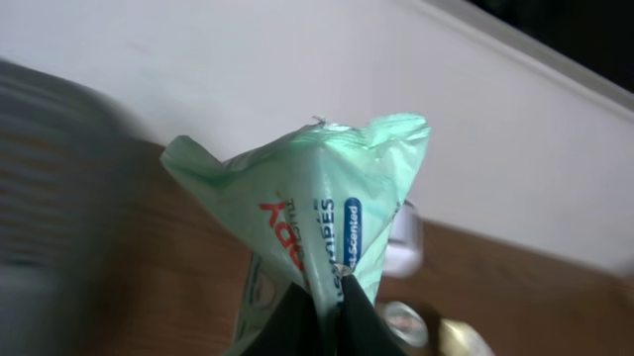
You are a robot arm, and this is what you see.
The spot at x=523, y=36 has a depth from the camera of 444 millimeters.
The picture puts the spot at x=278, y=311 at a depth of 72 millimeters.
Seen from the camera, the spot at x=159, y=106 lies at a depth of 486 millimeters.
The depth of the spot at x=548, y=78 is 452 millimeters.
The depth of the spot at x=447, y=292 is 599 millimeters.
The straight-line distance between the spot at x=548, y=78 and the spot at x=25, y=217 is 716 millimeters.
Between the spot at x=447, y=292 and the spot at x=618, y=46, the distance is 492 millimeters.
Weighing the spot at x=25, y=217 against the spot at x=618, y=46 for camera distance, the nearer is the spot at x=25, y=217.
